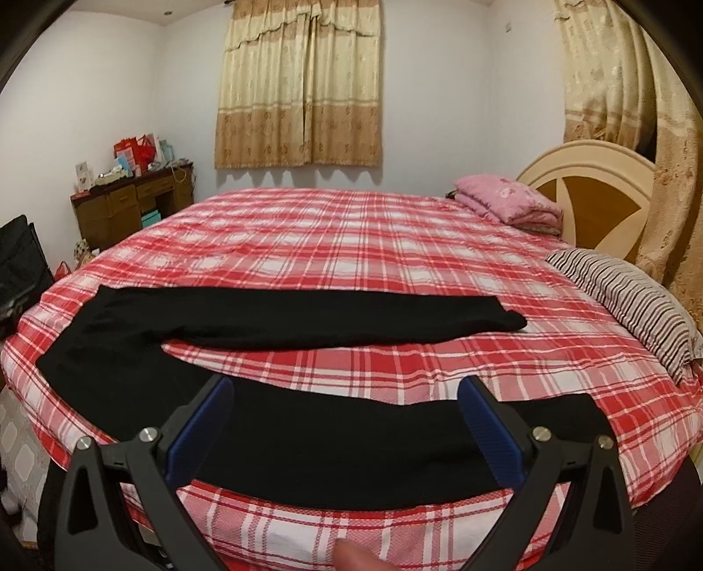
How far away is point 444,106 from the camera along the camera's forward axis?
1728 millimetres

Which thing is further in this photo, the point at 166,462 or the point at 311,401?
the point at 311,401

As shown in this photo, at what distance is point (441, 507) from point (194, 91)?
124.76 inches

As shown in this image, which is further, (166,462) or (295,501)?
(295,501)

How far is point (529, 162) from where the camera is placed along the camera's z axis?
1.281 m

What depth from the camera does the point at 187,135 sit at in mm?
2014

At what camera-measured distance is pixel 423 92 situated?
1697 millimetres

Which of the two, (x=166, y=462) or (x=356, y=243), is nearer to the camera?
(x=166, y=462)

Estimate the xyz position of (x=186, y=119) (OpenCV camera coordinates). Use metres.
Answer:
(-1.583, -1.828, 1.919)

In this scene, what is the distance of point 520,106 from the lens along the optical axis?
1.222 meters

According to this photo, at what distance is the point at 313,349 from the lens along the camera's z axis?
359 mm

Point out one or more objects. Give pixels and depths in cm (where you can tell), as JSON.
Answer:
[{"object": "striped pillow", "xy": [633, 302]}, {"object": "headboard", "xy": [598, 193]}, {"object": "red plaid bed", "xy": [351, 245], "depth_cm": 67.5}]

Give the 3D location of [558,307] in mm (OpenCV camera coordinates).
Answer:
(482, 17, 462)

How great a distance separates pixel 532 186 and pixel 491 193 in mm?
506

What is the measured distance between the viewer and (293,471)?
8.15 inches

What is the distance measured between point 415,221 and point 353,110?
1572 mm

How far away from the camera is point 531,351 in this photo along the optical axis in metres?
0.330

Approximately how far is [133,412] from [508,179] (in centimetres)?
163.1
